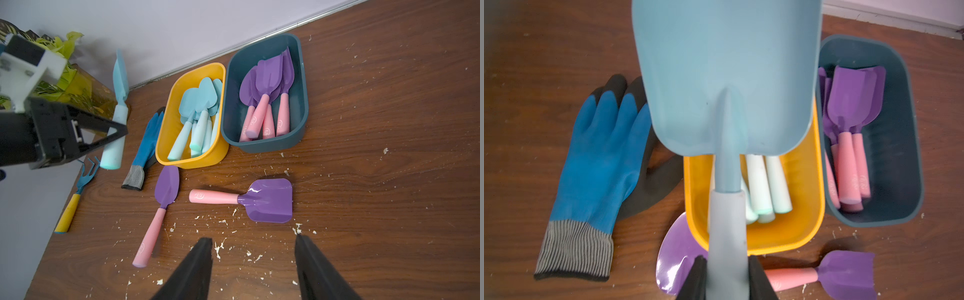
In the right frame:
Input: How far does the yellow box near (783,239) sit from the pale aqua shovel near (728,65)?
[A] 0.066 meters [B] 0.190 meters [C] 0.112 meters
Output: [B] 0.190 meters
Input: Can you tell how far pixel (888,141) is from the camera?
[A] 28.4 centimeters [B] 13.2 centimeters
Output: [A] 28.4 centimeters
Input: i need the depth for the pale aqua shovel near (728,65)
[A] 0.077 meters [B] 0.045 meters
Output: [A] 0.077 meters
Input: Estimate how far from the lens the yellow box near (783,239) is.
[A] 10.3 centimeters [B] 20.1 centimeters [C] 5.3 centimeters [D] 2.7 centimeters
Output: [B] 20.1 centimeters
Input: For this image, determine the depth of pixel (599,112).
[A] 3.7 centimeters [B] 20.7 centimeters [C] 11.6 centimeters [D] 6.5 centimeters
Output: [B] 20.7 centimeters
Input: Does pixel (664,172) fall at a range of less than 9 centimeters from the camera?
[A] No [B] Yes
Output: [A] No
